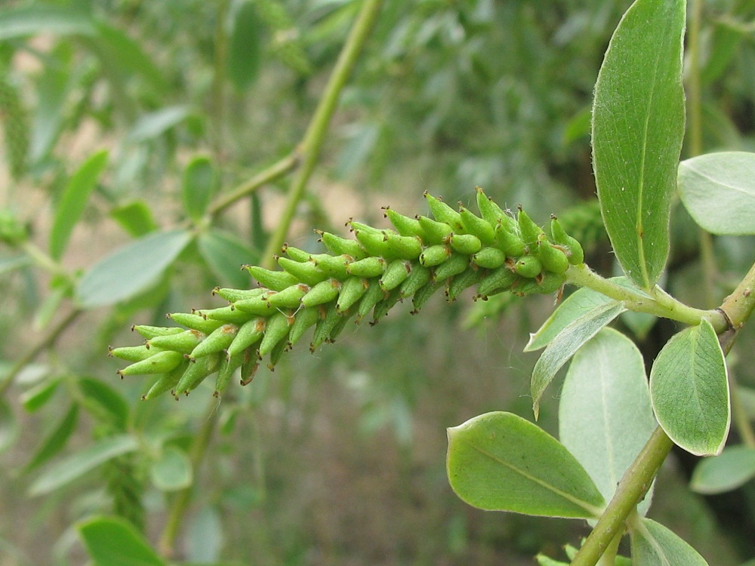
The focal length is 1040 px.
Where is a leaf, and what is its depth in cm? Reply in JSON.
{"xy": [605, 410], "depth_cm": 8.2}
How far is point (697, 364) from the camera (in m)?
0.070
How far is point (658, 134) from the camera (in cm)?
7.0
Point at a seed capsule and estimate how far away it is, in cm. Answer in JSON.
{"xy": [154, 364], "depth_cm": 6.8}
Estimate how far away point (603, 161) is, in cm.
7.2
